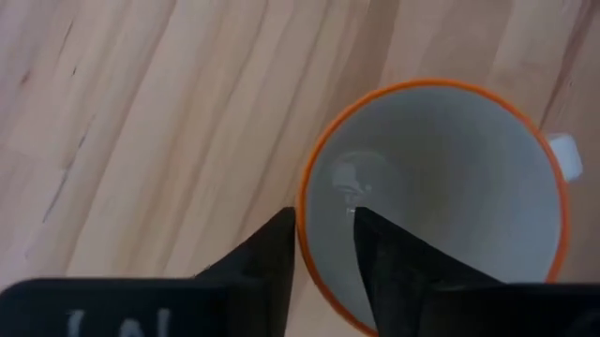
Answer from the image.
What is the projected distance from the fingertips to the handle along the approach direction? -> 4.1 inches.
What lateral offset separates the handle from the gripper's fingertips? -> Right 6.7 inches.
State the lateral offset of the orange-rimmed mug with respect to the gripper tips. -> Right 1.8 inches.
If the gripper moves 2.4 inches in the direction it points, is it still short of the orange-rimmed mug, or not? Reply YES or NO. -> NO.
